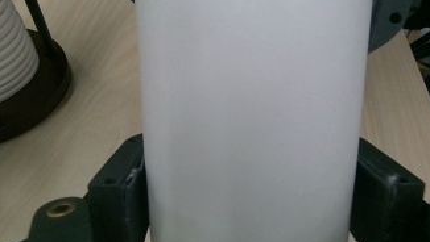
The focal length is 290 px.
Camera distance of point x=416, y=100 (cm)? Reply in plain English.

Point x=416, y=100 has a depth from the camera of 23.4cm.

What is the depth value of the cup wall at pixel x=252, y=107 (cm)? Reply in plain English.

The estimated depth of the cup wall at pixel x=252, y=107 from the camera is 5.8cm.

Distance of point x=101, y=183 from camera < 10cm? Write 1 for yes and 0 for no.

1

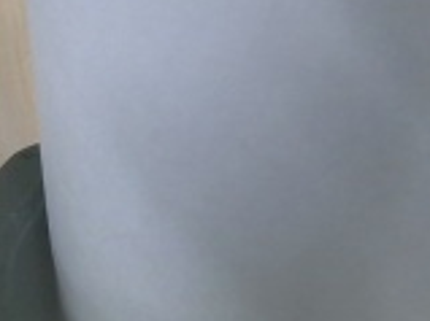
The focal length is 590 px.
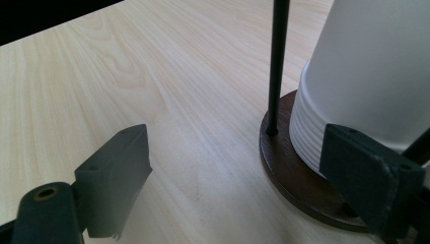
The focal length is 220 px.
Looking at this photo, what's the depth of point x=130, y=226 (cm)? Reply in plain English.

From the lens, point x=130, y=226 is about 13.9cm away.

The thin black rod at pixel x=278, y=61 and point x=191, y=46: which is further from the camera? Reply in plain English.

In terms of distance to the camera, between the thin black rod at pixel x=278, y=61 and point x=191, y=46 the larger belongs to point x=191, y=46.

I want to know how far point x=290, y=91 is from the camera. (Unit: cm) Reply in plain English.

The camera is separated from point x=290, y=91 by 19.6cm.

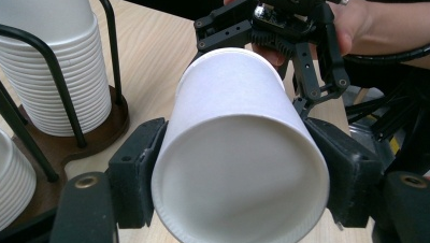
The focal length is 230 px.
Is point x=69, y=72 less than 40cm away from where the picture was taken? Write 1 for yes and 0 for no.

1

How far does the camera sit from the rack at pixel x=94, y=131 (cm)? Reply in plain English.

The depth of the rack at pixel x=94, y=131 is 23.2cm.

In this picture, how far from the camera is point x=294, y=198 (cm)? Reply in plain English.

The depth of point x=294, y=198 is 7.3cm.

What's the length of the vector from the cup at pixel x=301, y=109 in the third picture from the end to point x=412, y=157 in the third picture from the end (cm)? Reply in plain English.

The cup at pixel x=301, y=109 in the third picture from the end and point x=412, y=157 in the third picture from the end are 1.1cm apart.

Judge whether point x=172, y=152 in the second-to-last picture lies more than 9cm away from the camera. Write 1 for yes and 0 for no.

1

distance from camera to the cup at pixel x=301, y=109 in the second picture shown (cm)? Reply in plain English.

The cup at pixel x=301, y=109 in the second picture shown appears at a camera distance of 4.9cm.

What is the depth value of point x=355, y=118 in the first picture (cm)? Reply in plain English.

The camera depth at point x=355, y=118 in the first picture is 6.6cm.

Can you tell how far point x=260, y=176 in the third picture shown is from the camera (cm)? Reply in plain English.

The distance between the camera and point x=260, y=176 in the third picture shown comes out to 15.0cm.

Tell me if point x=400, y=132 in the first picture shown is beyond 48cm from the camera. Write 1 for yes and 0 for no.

0

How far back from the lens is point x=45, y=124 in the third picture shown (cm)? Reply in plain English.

Relative to the camera, point x=45, y=124 in the third picture shown sits at a depth of 20.7cm.

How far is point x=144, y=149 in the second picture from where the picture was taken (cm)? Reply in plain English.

From the lens, point x=144, y=149 in the second picture is about 5.5cm away.

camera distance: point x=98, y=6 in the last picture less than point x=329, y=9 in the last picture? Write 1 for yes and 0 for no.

0

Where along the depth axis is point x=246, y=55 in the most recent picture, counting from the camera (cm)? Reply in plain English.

Point x=246, y=55 in the most recent picture is at a depth of 11.5cm.

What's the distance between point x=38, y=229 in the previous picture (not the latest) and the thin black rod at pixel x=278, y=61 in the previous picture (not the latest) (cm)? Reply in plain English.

Measured in 3D, the distance from point x=38, y=229 in the previous picture (not the latest) to the thin black rod at pixel x=278, y=61 in the previous picture (not the latest) is 10.7cm.

